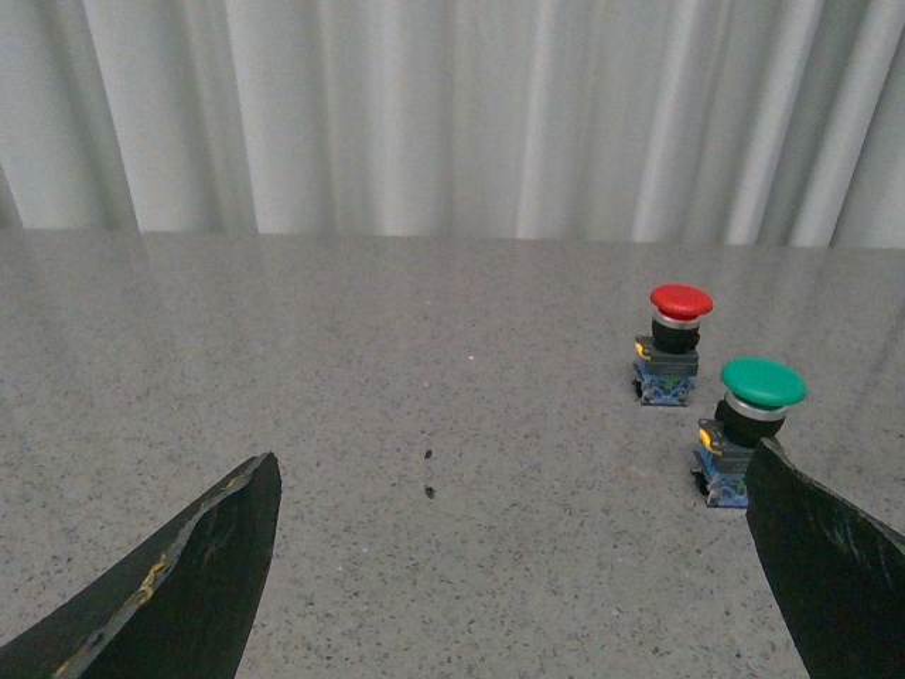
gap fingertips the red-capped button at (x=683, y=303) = 28.8 cm
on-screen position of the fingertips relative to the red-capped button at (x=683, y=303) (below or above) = below
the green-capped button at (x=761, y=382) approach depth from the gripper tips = 15.0 cm
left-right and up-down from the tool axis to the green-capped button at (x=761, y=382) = right: 14.2 cm and down: 8.2 cm
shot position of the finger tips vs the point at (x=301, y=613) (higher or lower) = higher
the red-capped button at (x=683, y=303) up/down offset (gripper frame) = down: 8.2 cm
